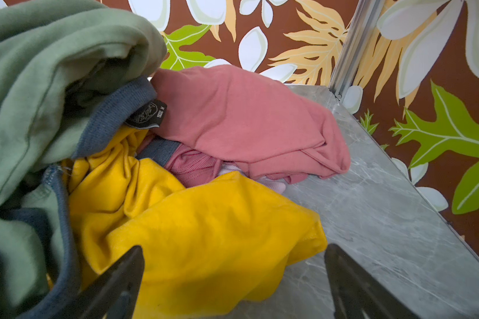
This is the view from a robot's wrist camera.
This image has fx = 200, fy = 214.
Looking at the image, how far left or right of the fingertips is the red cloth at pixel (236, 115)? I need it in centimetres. right by 0.7 cm
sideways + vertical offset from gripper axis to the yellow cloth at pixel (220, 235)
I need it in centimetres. left by 0.7 cm, then down by 2.5 cm
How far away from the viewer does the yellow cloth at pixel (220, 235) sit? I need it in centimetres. 13.4 cm
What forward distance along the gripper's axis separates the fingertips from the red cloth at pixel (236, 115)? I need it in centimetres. 15.6 cm
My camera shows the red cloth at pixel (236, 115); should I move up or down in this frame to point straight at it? up
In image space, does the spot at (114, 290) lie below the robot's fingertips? yes
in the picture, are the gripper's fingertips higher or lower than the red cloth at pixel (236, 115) lower
